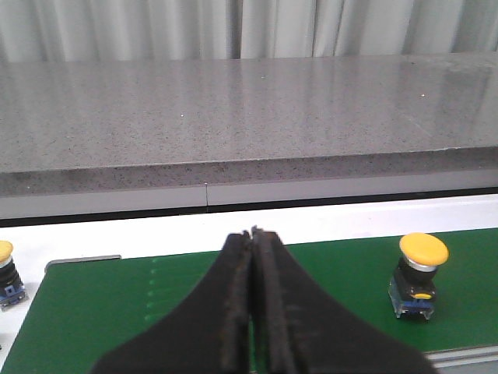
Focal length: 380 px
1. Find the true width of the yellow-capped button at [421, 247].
3.8 centimeters.
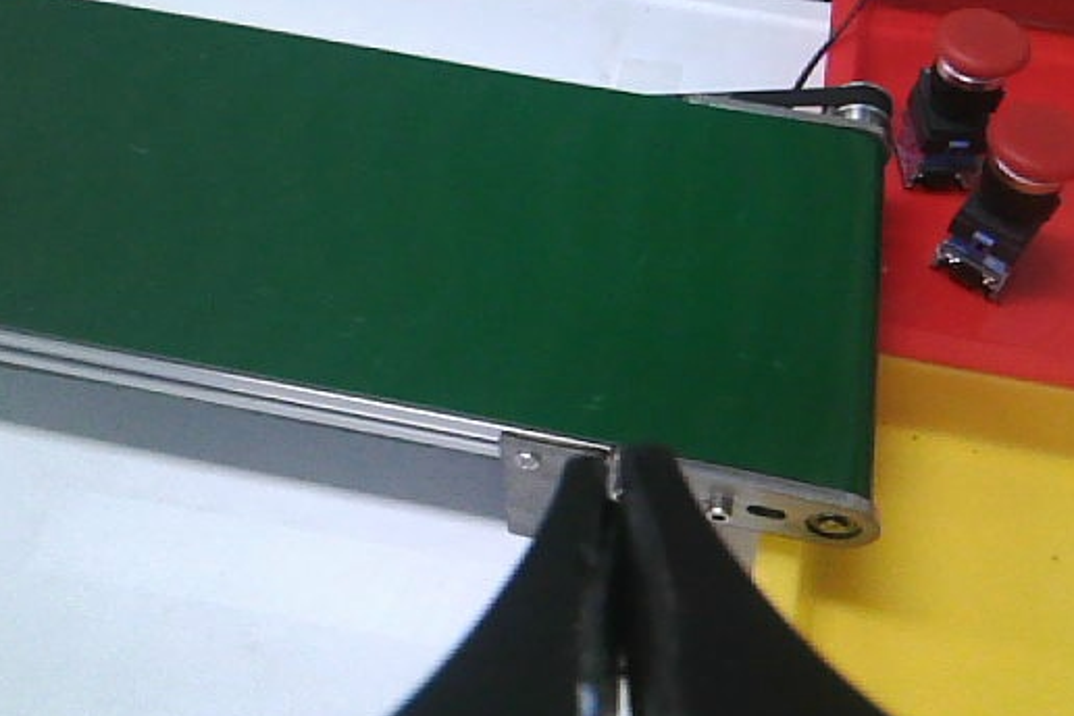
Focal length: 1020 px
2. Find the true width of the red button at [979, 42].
3.6 centimeters.
